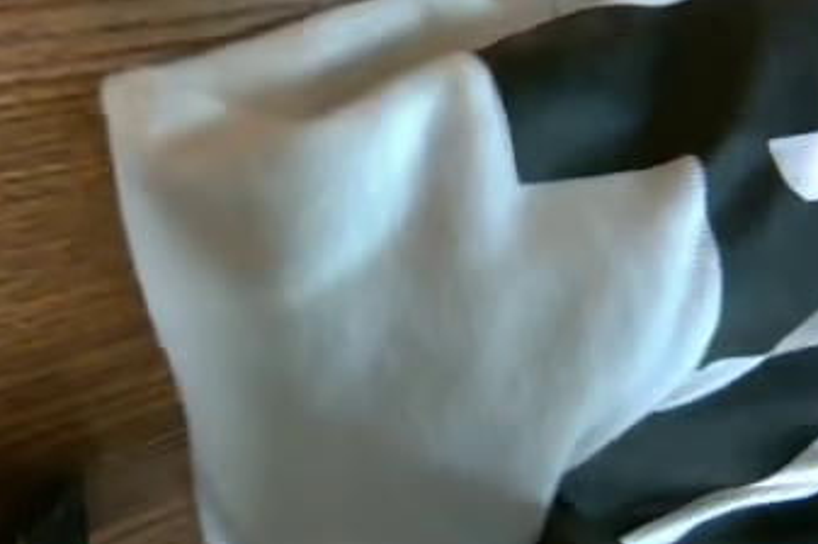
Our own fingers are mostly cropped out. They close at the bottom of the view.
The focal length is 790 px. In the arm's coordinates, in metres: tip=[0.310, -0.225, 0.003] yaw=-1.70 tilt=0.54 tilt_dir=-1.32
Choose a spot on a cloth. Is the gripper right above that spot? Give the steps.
Cloth: at (571, 217)
Spot straight below the gripper: (297, 521)
Gap right in the image ~ 0.025 m
Gap up in the image ~ 0.038 m
Image right, in the arm's axes = (cos(yaw), sin(yaw)) = (cos(-1.70), sin(-1.70)) = (-0.129, -0.992)
Image up, in the arm's axes = (-sin(yaw), cos(yaw)) = (0.992, -0.129)
Move = gap right * image right + gap up * image up = 0.025 * (-0.129, -0.992) + 0.038 * (0.992, -0.129) = (0.034, -0.030) m
Target = tip + move = (0.310, -0.225) + (0.034, -0.030) = (0.344, -0.255) m
Length of the move = sqrt(0.034**2 + (-0.030)**2) = 0.045 m
Lined up (within 0.02 m)? 0.045 >= 0.02, so no
